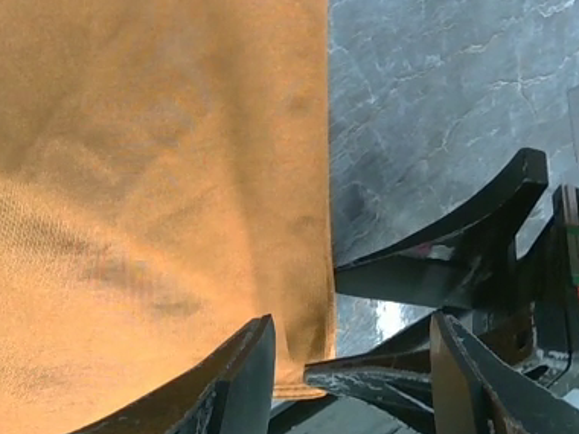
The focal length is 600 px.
Prompt: what is distance of the cloth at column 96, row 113 to the camera
Response: 19.6 cm

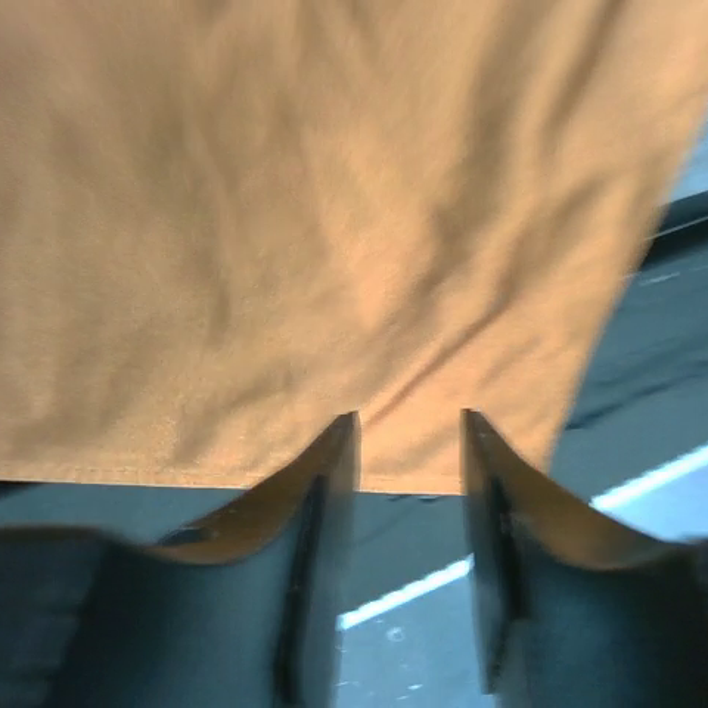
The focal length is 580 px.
Prompt: what is distance of the cloth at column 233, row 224 to the camera
Response: 15.5 cm

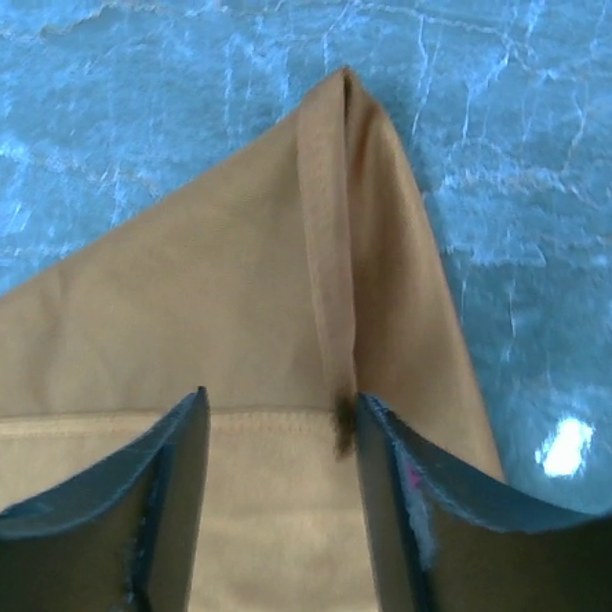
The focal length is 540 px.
Prompt: what is distance of the cloth at column 280, row 286 to the camera
Response: 18.2 cm

